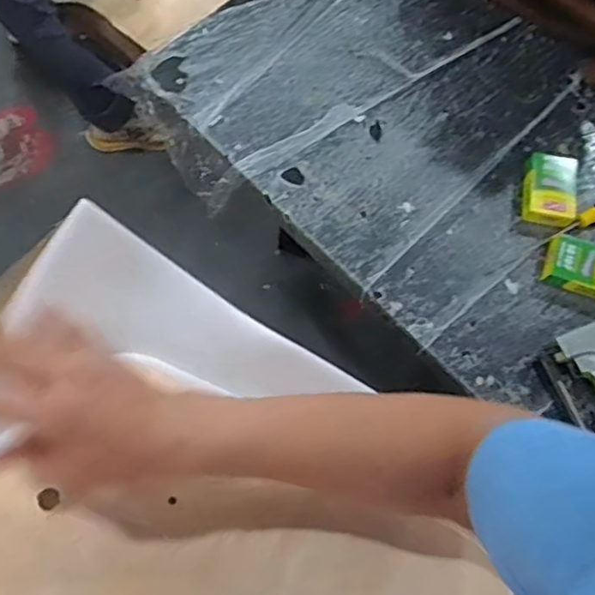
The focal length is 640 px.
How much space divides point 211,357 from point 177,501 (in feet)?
0.430

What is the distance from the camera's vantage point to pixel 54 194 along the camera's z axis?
185.6cm

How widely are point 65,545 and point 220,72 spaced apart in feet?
2.802

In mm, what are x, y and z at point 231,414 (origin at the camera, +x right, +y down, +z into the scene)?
(-48, 85, 460)

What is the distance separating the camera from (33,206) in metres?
1.842

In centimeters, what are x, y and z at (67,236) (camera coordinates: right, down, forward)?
(-19.6, -5.2, 54.0)

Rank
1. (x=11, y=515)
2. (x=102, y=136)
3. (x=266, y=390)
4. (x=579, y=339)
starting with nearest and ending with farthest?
(x=11, y=515) < (x=266, y=390) < (x=579, y=339) < (x=102, y=136)

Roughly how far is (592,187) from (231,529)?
877 millimetres

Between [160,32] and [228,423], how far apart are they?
1617 millimetres

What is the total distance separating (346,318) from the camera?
1816 millimetres

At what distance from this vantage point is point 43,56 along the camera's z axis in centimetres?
156.3

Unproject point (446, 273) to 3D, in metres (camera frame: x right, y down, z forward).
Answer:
(0.235, -0.038, 1.027)

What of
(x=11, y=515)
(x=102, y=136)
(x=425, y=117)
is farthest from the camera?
(x=102, y=136)

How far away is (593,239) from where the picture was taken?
1051mm

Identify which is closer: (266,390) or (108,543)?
(108,543)

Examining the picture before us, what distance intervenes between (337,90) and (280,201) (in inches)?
9.17

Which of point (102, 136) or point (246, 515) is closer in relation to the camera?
point (246, 515)

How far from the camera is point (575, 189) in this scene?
1.081 meters

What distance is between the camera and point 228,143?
1.074 meters

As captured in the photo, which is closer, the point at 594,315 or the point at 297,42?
the point at 594,315

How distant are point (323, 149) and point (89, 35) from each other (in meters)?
1.102

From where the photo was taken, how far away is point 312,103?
3.641ft

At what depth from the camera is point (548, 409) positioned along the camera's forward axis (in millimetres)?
966
